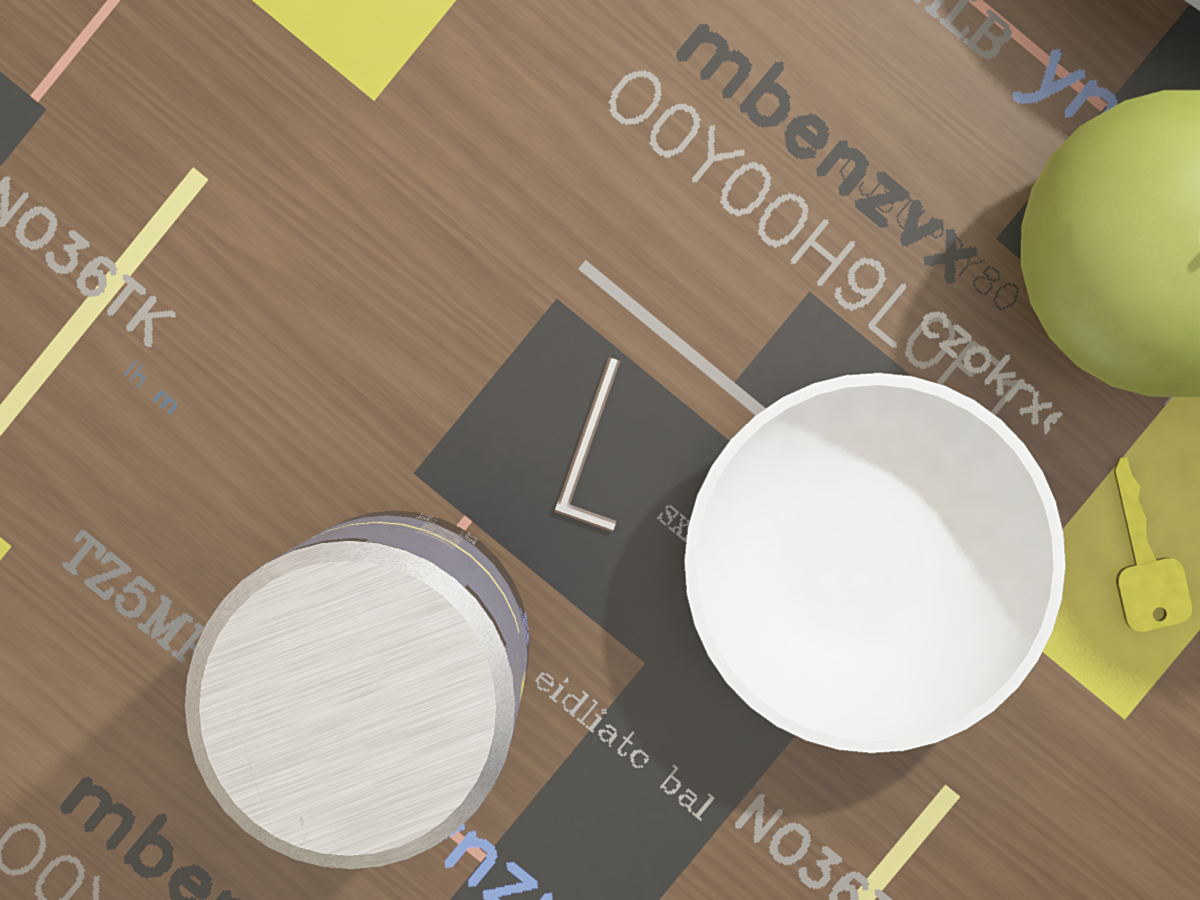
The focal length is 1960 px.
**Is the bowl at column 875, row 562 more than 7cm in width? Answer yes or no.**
yes

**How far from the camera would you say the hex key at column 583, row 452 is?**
54.1cm

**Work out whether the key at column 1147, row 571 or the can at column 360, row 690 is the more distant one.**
the key

